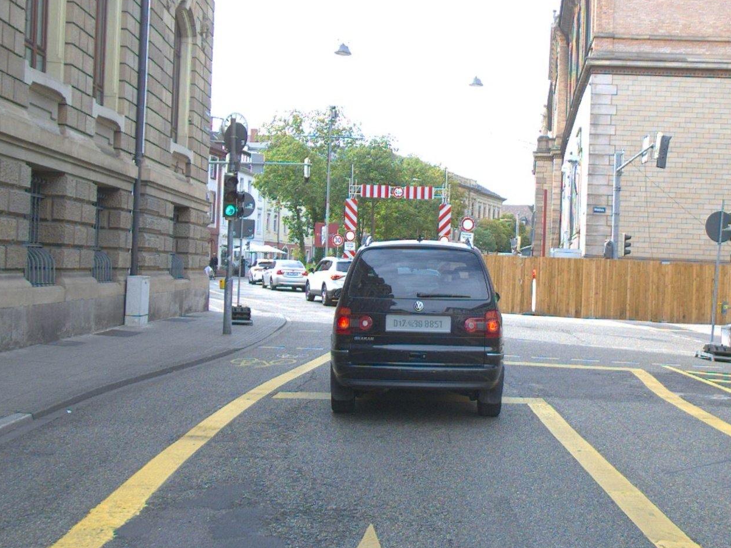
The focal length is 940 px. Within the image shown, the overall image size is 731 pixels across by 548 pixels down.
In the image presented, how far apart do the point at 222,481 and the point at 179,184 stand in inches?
679

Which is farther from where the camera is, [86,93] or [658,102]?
[658,102]

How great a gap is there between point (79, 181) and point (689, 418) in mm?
11377

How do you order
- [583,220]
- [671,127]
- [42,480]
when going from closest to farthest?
[42,480] → [671,127] → [583,220]

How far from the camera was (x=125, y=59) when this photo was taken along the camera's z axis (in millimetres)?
19789

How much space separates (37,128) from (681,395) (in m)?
10.0

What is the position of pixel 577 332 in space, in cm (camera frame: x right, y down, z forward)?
(558, 146, 2455)

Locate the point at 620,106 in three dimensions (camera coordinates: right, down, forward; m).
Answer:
(10.33, -6.46, 37.46)

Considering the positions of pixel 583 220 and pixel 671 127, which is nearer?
pixel 671 127

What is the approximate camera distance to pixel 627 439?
849cm

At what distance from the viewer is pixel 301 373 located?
13090mm

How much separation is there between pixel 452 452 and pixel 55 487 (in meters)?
3.01

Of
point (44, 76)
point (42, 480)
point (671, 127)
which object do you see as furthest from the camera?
point (671, 127)

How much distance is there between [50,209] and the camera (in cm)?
1633

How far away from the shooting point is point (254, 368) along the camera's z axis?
1364 cm

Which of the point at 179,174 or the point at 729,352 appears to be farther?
the point at 179,174

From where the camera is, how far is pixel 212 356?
14.9 metres

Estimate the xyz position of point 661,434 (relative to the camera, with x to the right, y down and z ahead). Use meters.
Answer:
(2.82, 1.46, 8.83)

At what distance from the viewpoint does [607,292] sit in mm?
32496

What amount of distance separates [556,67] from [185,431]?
2913 inches

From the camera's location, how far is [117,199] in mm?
19518

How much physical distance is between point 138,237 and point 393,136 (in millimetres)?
48272

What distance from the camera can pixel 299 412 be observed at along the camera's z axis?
9674 millimetres
